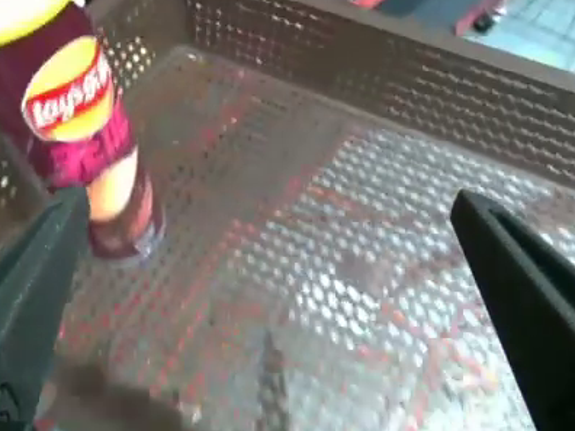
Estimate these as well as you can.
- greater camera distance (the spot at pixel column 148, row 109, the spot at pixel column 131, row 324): spot at pixel column 148, row 109
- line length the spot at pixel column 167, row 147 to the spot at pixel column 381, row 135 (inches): 7
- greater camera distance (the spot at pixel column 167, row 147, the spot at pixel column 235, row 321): spot at pixel column 167, row 147
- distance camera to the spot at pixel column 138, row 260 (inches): 14
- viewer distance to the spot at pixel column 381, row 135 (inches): 16
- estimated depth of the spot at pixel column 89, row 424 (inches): 9
